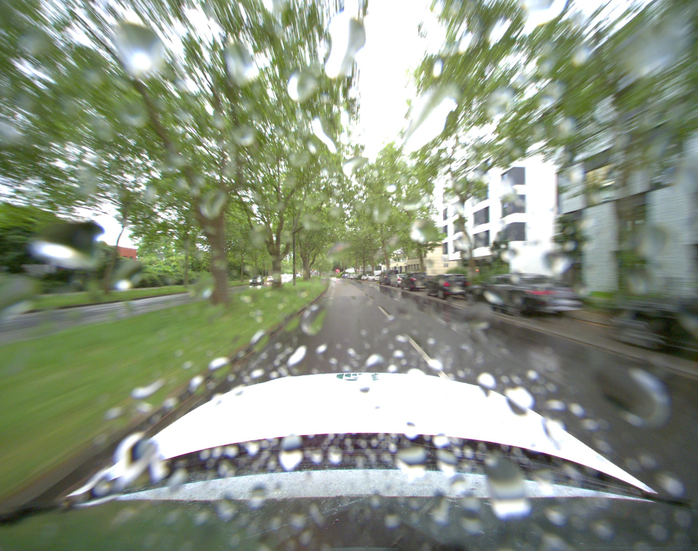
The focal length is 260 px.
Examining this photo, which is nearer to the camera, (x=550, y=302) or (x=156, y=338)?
(x=156, y=338)

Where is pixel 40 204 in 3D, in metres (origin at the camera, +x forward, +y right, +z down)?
(18.98, -22.77, -4.99)

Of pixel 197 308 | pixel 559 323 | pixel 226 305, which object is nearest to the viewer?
pixel 559 323

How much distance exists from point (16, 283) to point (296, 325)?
84.6 feet

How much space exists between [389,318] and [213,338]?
5477 mm

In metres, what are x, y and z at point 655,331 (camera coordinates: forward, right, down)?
(4.68, 5.41, 1.03)

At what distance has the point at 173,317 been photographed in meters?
7.65

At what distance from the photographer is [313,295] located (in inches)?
663

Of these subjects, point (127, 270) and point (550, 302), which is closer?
point (550, 302)

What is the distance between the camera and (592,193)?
11.1 m

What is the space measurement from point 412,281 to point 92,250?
31.0m

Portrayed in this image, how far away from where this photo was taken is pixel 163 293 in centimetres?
2337

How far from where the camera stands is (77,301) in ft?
54.2

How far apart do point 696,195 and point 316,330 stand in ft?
71.7

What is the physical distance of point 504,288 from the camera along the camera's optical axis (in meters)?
9.33

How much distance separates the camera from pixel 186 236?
1199 inches

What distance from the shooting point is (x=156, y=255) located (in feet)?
184

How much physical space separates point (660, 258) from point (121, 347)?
25262 millimetres

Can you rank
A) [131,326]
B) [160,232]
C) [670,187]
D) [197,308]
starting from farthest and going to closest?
1. [160,232]
2. [670,187]
3. [197,308]
4. [131,326]

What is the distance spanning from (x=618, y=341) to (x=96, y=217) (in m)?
32.9

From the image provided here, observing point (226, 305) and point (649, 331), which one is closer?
point (649, 331)

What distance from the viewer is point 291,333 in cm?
698

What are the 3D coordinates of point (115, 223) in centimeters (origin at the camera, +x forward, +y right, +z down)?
(2363, -2154, -455)
